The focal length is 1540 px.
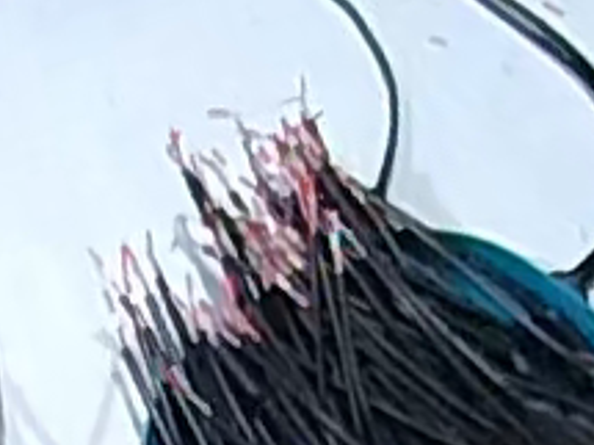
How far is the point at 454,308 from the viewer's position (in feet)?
1.462

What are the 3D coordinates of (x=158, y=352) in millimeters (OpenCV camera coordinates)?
(-39, 37, 437)

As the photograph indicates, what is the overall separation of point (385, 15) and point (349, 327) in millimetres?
158

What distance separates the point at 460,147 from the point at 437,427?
0.128 m

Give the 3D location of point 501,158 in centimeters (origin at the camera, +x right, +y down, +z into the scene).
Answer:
(6.8, -2.1, 52.0)

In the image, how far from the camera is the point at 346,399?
1.397ft

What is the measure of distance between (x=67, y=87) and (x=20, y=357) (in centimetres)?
10.9

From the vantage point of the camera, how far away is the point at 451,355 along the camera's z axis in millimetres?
437

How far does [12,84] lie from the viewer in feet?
1.773

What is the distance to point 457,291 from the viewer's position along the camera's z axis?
0.449 m

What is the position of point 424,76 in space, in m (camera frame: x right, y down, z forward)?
(0.044, -0.051, 0.539)

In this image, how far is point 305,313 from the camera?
1.436ft

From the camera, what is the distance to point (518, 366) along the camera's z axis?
0.439 m

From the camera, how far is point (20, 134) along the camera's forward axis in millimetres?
528

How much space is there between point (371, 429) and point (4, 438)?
116 millimetres

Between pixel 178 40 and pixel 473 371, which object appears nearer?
pixel 473 371

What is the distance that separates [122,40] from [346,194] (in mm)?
132

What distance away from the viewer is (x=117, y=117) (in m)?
0.529

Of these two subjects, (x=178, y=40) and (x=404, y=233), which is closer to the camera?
(x=404, y=233)

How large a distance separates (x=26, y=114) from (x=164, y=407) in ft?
0.479
